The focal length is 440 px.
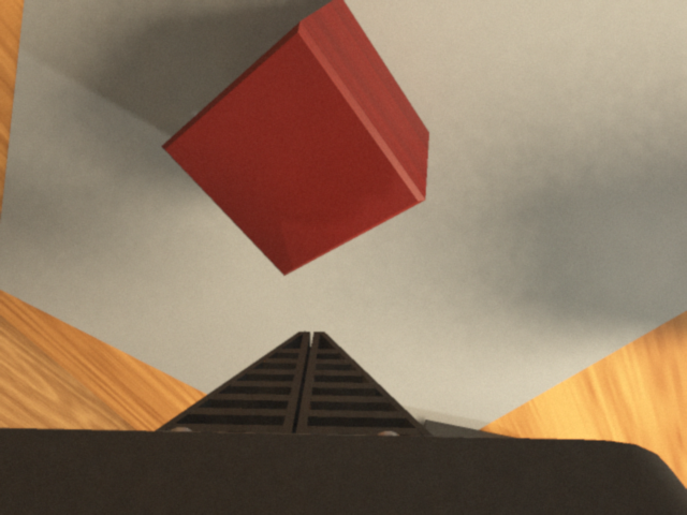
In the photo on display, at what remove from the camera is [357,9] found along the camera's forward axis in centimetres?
13.0

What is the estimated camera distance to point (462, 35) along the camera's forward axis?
129 millimetres

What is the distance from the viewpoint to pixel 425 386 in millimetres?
224

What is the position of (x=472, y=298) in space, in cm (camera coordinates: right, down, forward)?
(5.4, 1.7, 18.6)

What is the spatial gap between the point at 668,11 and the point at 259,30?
0.12 metres

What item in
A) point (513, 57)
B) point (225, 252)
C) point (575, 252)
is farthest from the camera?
point (225, 252)

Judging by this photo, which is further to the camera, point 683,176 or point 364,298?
point 364,298

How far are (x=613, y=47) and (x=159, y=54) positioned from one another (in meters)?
0.14

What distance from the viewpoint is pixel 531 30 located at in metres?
0.12

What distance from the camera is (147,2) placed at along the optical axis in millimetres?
139

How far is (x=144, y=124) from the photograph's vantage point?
0.17 metres

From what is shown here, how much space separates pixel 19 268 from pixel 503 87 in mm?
240

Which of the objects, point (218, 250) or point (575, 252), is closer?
point (575, 252)

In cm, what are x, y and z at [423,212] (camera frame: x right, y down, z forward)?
(3.0, -1.7, 16.6)

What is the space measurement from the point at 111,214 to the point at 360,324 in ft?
0.40

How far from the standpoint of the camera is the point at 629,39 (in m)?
0.12

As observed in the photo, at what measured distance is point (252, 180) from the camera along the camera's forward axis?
11.4cm
